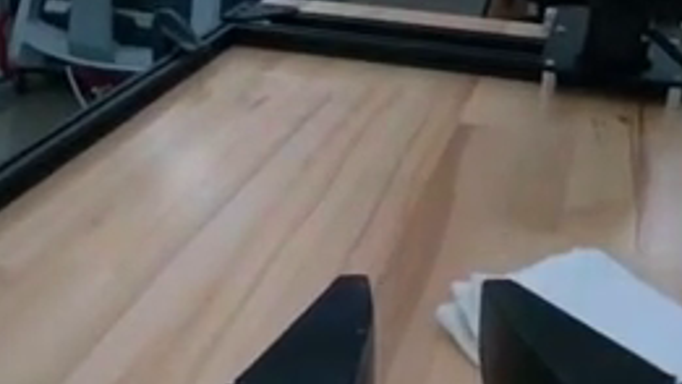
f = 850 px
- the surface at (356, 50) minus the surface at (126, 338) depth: 395 mm
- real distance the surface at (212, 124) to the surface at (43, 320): 268 mm
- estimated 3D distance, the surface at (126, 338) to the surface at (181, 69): 386 mm
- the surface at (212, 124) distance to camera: 674 mm
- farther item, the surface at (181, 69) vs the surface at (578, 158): The surface at (181, 69)
